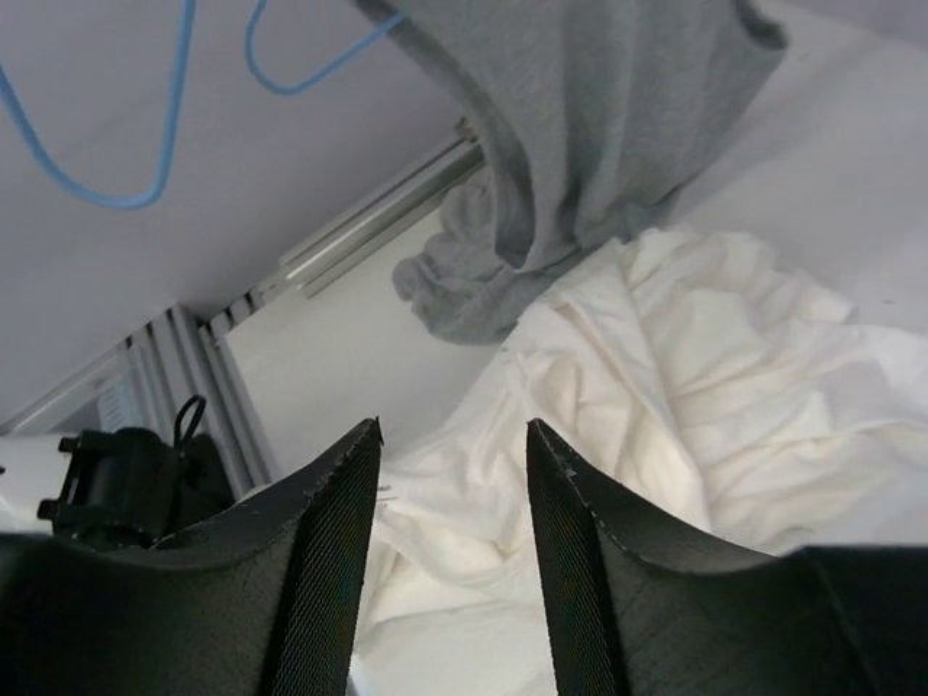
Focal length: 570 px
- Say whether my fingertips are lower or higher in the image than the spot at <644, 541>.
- higher
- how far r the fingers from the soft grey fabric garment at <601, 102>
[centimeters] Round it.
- 31 cm
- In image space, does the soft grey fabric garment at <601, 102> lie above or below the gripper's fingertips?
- above
